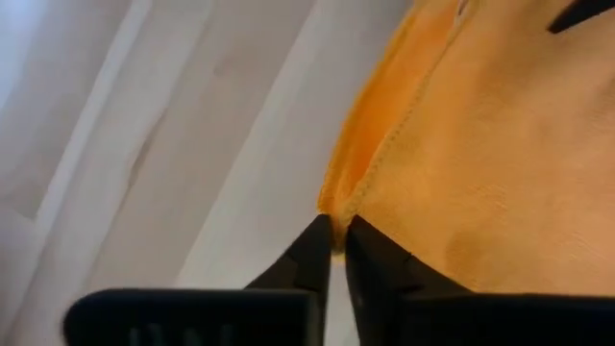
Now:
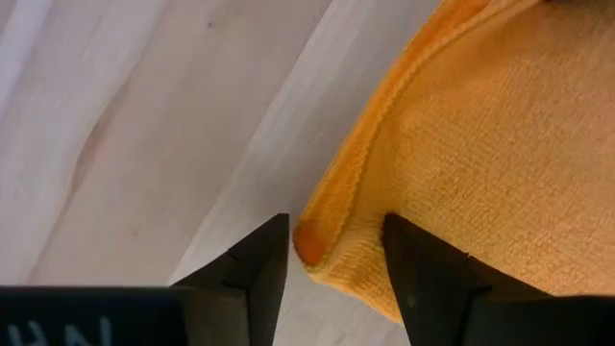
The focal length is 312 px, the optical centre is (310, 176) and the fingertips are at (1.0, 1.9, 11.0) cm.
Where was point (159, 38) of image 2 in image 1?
[182, 85]
